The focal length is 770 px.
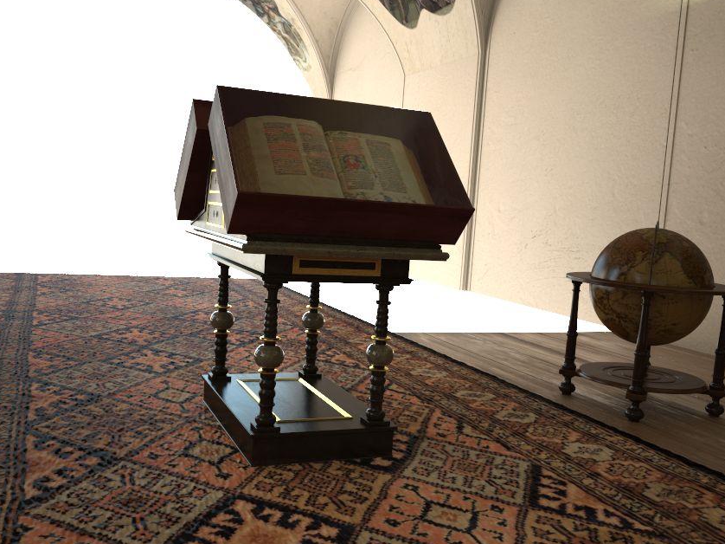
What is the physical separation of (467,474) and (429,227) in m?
1.32

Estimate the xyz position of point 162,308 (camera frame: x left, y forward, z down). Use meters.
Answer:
(2.38, 9.15, 0.44)

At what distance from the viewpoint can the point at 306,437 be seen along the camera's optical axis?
406 centimetres

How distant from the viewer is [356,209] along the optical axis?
3758 mm

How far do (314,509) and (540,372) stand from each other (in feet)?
13.0

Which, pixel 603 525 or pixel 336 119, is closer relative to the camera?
pixel 603 525

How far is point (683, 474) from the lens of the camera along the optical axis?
4.27 metres

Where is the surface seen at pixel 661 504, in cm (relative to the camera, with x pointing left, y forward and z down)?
(-149, 378, 116)

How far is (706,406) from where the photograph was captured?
227 inches

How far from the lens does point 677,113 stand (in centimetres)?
918

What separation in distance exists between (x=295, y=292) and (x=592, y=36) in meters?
5.66

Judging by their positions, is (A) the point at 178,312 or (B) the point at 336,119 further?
(A) the point at 178,312

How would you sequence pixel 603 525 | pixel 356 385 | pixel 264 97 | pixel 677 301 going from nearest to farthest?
1. pixel 603 525
2. pixel 264 97
3. pixel 677 301
4. pixel 356 385

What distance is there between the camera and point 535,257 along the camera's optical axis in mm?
11925

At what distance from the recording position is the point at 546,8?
38.9 feet

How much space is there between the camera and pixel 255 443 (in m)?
3.96

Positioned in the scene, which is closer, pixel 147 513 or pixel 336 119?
pixel 147 513

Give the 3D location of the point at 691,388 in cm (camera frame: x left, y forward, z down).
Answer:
(-241, 556, 85)

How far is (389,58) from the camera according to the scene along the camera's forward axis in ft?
56.7

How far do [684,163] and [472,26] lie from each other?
5.64 meters

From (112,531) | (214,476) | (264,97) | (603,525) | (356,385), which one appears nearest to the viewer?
(112,531)

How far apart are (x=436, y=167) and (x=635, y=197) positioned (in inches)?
260

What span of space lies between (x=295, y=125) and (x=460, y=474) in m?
2.03
